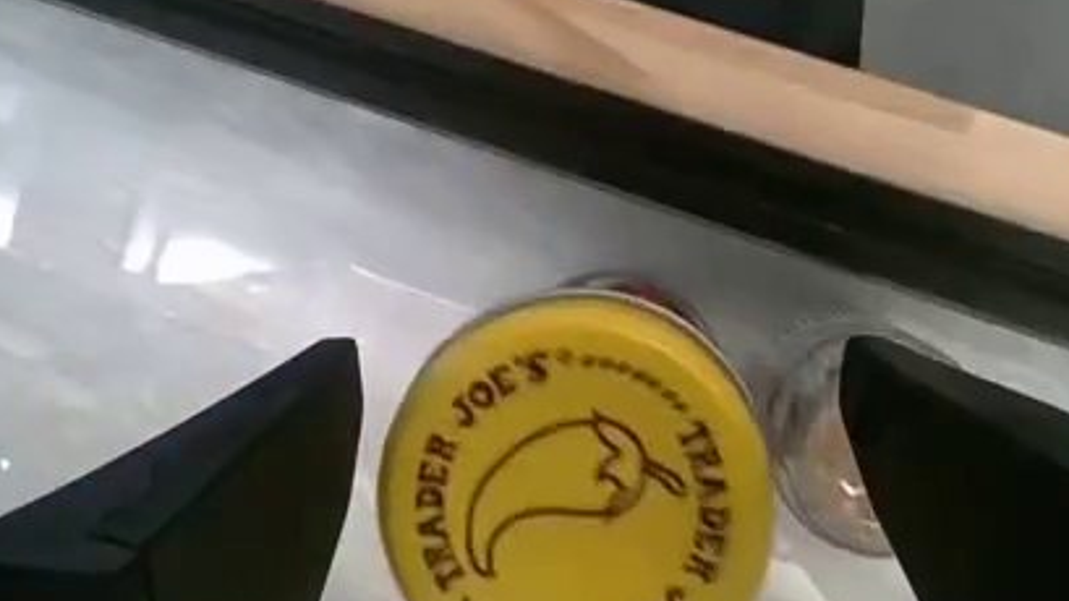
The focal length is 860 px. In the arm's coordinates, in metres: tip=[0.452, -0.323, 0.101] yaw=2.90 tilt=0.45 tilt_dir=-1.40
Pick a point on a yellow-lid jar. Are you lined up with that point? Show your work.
Yellow-lid jar: pixel (578, 466)
Where the gripper would land: (609, 370)
Gap right in the picture ≈ -0.003 m
Gap up in the picture ≈ -0.011 m
Picture right, in the arm's axes = (cos(yaw), sin(yaw)) = (cos(2.90), sin(2.90)) = (-0.971, 0.239)
Picture up, in the arm's axes = (-sin(yaw), cos(yaw)) = (-0.239, -0.971)
Move = gap right × picture right + gap up × picture up = -0.003 × (-0.971, 0.239) + (-0.011) × (-0.239, -0.971) = (0.006, 0.010) m
Goal = tip + move = (0.452, -0.323) + (0.006, 0.010) = (0.458, -0.313) m
Length of the move = √(0.006² + 0.010²) = 0.012 m
Lined up (within 0.02 m)? 0.012 < 0.02, so yes
